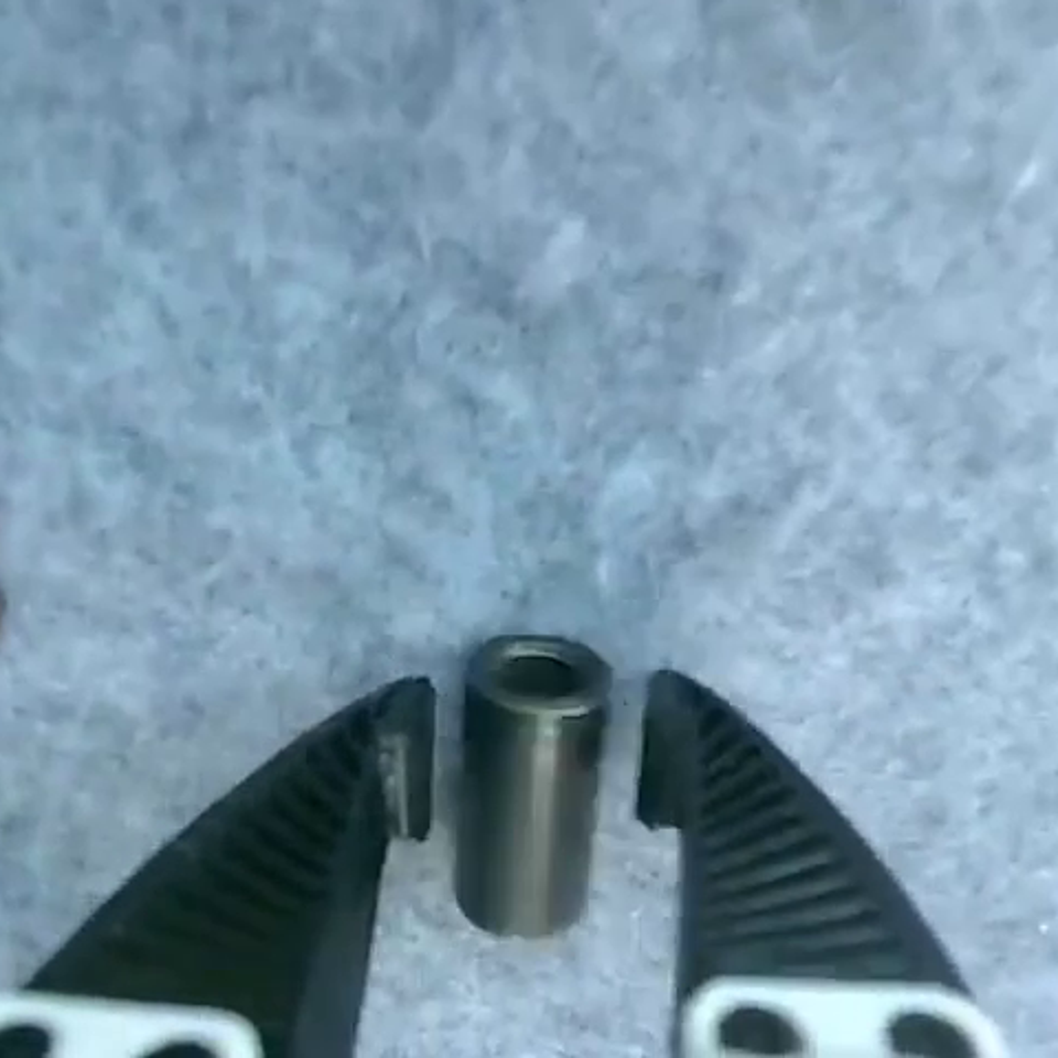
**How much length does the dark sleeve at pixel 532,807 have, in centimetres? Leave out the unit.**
3.4

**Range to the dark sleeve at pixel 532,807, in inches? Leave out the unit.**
4.3

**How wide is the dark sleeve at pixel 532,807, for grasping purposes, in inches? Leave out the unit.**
0.6

